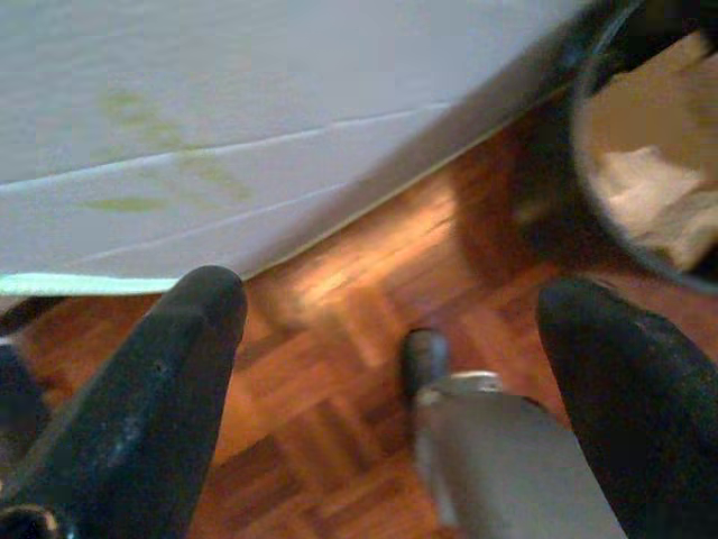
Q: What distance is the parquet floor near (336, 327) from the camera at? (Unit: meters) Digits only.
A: 0.637
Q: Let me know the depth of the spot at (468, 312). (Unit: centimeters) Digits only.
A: 63.1
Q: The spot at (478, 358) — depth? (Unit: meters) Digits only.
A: 0.631
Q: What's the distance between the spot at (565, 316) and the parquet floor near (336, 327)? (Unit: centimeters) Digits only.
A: 55.7
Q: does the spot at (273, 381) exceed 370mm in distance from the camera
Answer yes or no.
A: yes
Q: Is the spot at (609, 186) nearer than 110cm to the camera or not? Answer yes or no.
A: yes
